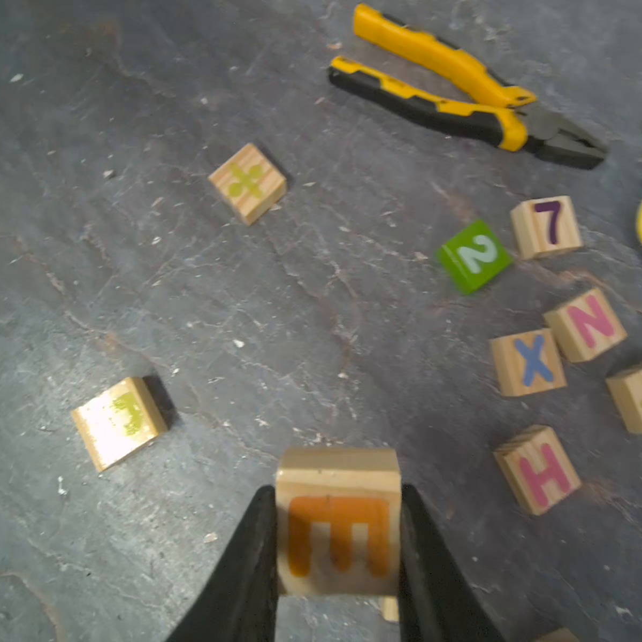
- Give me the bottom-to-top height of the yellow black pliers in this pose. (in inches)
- 0.7 inches
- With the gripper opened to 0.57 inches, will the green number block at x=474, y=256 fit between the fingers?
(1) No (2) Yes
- 1
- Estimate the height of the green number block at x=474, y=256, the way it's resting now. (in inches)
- 0.6 inches
